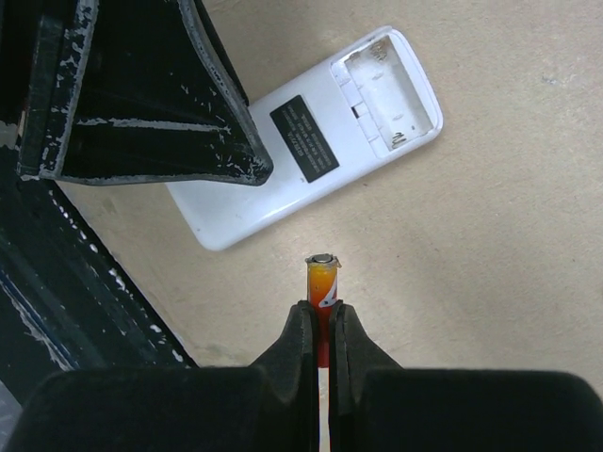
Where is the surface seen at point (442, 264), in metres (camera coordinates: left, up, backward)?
(-0.072, -0.019, -0.203)

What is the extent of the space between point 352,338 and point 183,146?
92 mm

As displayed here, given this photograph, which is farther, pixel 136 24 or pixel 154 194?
pixel 154 194

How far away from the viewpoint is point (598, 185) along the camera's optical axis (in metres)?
0.18

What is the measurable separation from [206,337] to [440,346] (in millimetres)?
132

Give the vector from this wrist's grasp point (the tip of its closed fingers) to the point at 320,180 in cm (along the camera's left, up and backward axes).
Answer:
(0.0, 4.9, -4.3)

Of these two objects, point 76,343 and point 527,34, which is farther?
point 76,343

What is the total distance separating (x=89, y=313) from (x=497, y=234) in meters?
0.23

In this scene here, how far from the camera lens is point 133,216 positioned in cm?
23.5

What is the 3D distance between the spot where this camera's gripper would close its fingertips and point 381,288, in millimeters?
73

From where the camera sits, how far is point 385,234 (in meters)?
0.21

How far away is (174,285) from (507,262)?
0.18m

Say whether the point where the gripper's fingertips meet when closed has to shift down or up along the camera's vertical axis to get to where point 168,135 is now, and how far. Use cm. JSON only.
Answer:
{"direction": "up", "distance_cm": 5.9}

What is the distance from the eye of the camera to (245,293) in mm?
229

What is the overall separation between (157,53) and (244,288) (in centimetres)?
13.7

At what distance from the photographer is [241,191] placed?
0.655ft

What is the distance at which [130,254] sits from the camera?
24.0 cm

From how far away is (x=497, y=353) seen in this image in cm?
20.6

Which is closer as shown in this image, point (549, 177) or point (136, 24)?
point (136, 24)

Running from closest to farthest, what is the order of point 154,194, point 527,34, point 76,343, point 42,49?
1. point 42,49
2. point 527,34
3. point 154,194
4. point 76,343

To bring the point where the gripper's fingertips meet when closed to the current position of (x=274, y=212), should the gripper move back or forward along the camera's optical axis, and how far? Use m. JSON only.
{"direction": "forward", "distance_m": 0.051}

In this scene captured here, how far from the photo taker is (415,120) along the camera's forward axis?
0.18 meters

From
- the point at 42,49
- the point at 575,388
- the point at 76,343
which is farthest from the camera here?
the point at 76,343

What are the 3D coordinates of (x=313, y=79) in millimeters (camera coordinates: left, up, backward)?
(-6, 65, -183)

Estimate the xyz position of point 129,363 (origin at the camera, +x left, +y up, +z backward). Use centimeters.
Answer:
(10.2, -8.3, -25.0)

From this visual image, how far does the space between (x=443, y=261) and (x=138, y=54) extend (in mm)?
159

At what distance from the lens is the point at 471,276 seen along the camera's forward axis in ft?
0.66
